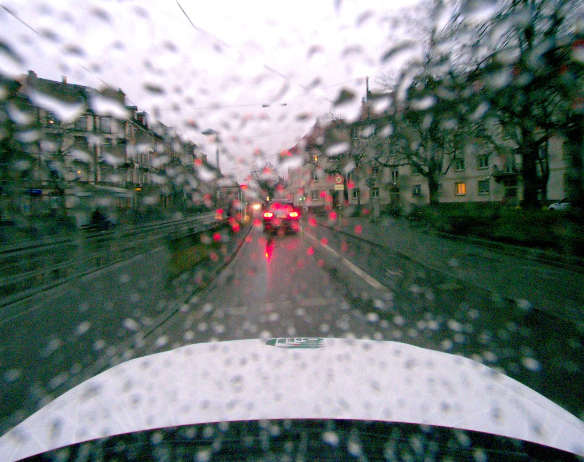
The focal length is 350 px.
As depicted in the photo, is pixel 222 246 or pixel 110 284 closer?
pixel 110 284

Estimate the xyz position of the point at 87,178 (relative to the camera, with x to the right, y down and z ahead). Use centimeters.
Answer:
(-2971, -758, 5033)

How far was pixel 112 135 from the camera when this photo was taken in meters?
51.6

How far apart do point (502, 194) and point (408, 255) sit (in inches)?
1432

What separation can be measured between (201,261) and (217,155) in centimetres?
483

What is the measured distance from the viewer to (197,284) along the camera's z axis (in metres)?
6.69

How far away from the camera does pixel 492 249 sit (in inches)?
402

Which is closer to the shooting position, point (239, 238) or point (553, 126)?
point (553, 126)

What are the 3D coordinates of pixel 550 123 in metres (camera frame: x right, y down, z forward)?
(7.85, -3.23, 10.57)

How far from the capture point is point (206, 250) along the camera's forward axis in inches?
348

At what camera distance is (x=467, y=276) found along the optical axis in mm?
7450

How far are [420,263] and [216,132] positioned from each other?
7.84m

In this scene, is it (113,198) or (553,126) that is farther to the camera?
(113,198)

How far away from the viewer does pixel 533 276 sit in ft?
23.6

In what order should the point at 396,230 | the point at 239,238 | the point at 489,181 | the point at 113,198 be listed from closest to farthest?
the point at 239,238 < the point at 396,230 < the point at 113,198 < the point at 489,181

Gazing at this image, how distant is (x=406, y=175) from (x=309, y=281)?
45928 mm

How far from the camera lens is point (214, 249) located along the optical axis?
996 centimetres

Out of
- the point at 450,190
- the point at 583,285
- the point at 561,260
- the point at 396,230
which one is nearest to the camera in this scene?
the point at 583,285

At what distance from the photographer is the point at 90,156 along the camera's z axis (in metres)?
50.3

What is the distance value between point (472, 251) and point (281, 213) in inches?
363

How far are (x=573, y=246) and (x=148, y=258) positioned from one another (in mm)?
10152

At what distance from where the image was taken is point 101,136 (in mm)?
50710

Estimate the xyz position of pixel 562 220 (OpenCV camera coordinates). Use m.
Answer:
(8.29, -0.34, 10.91)
